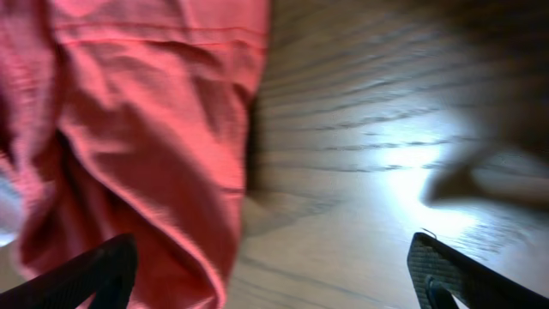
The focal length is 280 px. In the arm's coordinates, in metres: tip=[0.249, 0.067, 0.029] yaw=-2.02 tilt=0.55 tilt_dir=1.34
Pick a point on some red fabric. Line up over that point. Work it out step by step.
Red fabric: at (130, 72)
Where the gripper would land: (323, 185)
Gap right in the image ≈ -0.078 m
Gap up in the image ≈ 0.048 m
Image right, in the arm's axes = (cos(yaw), sin(yaw)) = (cos(-2.02), sin(-2.02)) = (-0.434, -0.901)
Image up, in the arm's axes = (-sin(yaw), cos(yaw)) = (0.901, -0.434)
Move = gap right × image right + gap up × image up = -0.078 × (-0.434, -0.901) + 0.048 × (0.901, -0.434) = (0.077, 0.049) m
Target = tip + move = (0.249, 0.067) + (0.077, 0.049) = (0.326, 0.116) m
Length of the move = √(0.077² + 0.049²) = 0.091 m
Lined up to begin with (within 0.02 m)? 0.091 ≥ 0.02, so no
